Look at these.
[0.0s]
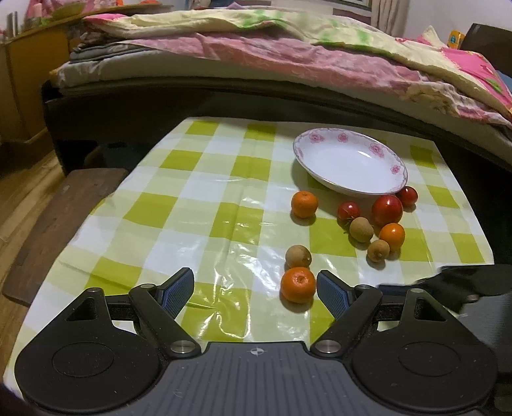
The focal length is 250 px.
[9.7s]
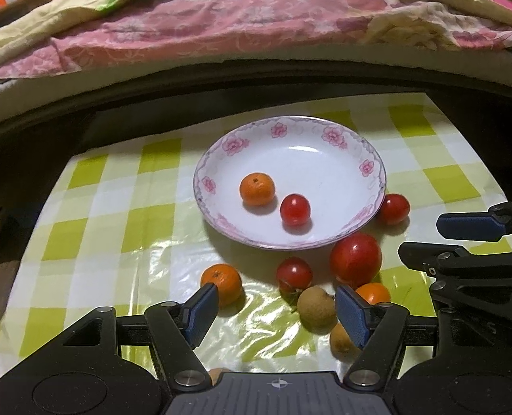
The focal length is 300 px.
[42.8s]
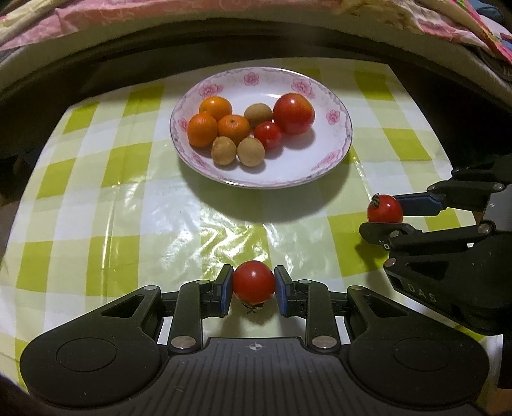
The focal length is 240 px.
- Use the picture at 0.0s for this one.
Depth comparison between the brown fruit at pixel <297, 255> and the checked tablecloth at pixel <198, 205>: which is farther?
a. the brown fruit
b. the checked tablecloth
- b. the checked tablecloth
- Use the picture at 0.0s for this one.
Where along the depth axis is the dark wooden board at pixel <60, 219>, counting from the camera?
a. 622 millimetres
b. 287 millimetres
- b. 287 millimetres
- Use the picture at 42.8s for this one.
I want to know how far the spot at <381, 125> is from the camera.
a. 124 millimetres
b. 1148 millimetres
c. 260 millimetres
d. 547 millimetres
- c. 260 millimetres
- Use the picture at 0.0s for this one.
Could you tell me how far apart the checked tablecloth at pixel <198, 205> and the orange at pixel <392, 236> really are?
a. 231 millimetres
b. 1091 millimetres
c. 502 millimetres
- a. 231 millimetres
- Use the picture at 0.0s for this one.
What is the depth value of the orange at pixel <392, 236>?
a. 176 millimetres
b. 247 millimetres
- b. 247 millimetres
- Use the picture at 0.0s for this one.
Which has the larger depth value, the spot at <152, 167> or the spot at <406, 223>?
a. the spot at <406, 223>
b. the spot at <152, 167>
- b. the spot at <152, 167>
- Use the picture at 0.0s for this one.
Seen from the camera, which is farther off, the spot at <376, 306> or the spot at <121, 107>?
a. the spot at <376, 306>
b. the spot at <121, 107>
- b. the spot at <121, 107>
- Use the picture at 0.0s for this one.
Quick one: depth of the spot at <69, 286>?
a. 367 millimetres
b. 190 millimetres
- b. 190 millimetres
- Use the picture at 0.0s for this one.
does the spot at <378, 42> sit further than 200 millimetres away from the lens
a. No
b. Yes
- b. Yes
